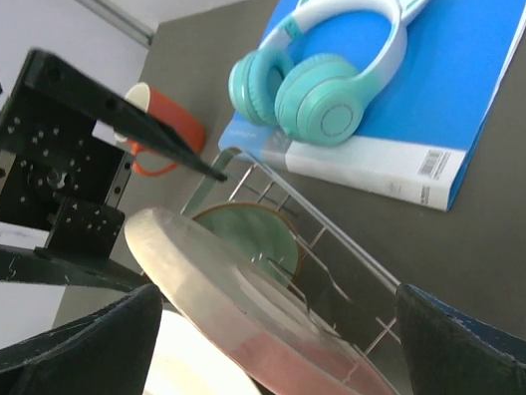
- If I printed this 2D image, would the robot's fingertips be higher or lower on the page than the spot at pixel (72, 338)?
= higher
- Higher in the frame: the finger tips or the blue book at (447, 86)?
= the blue book at (447, 86)
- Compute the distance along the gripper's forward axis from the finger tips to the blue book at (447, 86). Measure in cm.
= 24.8
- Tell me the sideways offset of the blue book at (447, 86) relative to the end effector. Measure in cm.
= right 14.8
